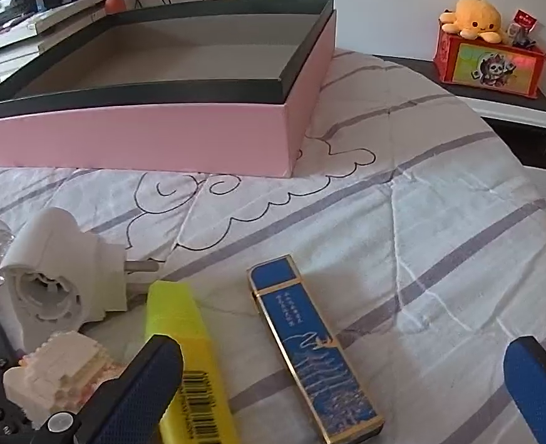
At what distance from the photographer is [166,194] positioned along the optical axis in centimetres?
22.1

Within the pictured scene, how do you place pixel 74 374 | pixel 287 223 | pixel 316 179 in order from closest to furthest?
1. pixel 74 374
2. pixel 287 223
3. pixel 316 179

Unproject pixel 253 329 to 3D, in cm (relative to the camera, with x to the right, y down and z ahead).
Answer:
(-0.9, 4.3, 15.0)

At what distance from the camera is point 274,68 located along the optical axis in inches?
13.38

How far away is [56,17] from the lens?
0.883m

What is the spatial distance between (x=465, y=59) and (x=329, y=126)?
0.972m

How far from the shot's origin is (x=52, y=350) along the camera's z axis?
0.115m

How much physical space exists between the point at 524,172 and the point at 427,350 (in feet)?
0.522

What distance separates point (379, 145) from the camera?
0.238 m

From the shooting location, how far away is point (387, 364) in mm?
132

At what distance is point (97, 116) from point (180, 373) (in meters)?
0.179

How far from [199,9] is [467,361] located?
0.421 meters

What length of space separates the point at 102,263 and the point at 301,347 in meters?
0.089

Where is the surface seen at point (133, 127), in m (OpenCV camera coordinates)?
(-0.088, -0.057, 0.223)

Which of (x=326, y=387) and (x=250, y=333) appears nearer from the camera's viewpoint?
(x=326, y=387)

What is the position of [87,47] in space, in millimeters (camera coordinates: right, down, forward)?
(-223, -199, 381)

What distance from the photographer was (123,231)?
20.2cm

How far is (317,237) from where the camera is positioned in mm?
183

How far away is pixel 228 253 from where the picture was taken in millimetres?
182

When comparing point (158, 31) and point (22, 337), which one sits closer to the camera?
point (22, 337)

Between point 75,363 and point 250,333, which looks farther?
point 250,333

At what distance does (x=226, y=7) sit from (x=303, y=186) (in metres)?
0.278

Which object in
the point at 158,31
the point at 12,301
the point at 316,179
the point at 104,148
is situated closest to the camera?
the point at 12,301
